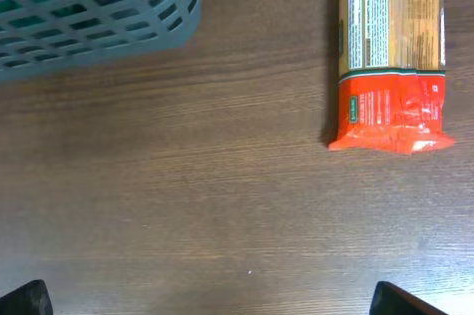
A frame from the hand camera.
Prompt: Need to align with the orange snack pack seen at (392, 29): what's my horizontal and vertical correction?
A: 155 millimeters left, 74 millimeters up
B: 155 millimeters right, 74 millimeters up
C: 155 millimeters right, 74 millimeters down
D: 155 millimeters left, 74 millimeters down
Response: B

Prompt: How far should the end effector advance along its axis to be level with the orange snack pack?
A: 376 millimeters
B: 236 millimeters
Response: B

